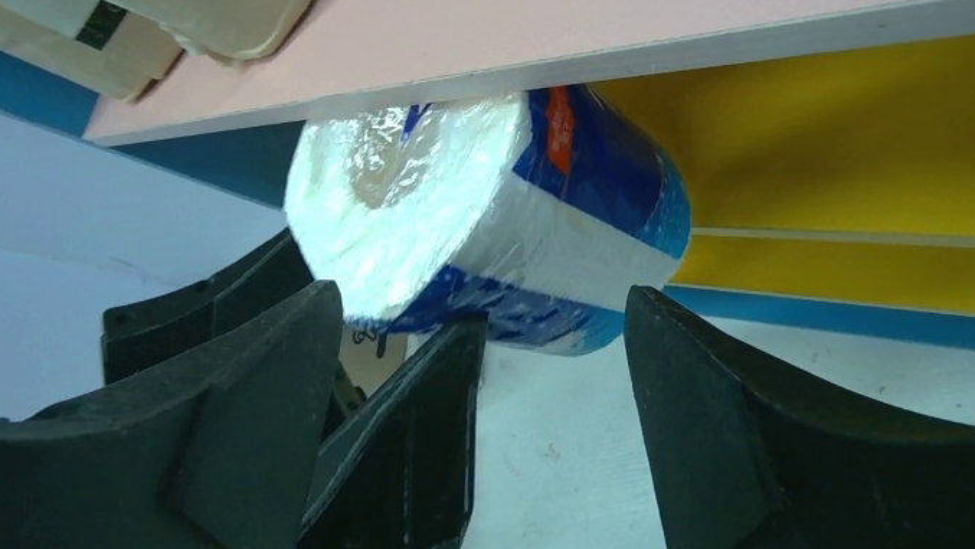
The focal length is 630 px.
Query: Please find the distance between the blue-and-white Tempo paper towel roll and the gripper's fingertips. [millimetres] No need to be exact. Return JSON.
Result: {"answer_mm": 26}
